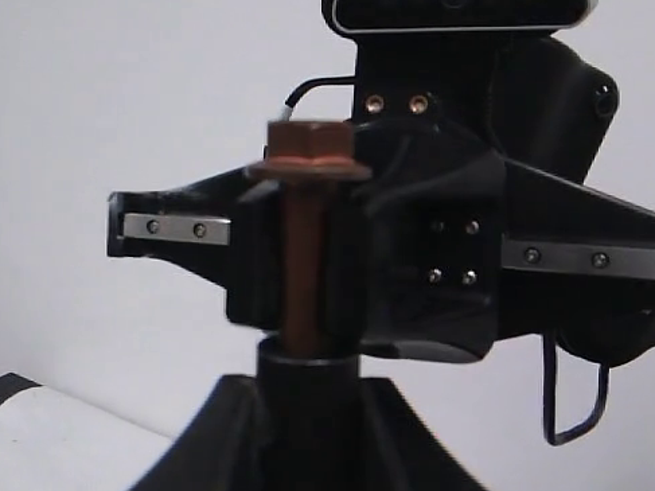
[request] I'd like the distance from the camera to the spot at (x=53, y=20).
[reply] 0.709m
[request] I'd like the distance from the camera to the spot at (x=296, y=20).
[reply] 0.644m
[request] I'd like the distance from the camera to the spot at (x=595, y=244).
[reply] 0.167m
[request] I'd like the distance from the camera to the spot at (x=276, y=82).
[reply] 0.662m
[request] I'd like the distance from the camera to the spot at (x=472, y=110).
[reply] 0.179m
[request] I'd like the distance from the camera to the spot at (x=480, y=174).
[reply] 0.149m
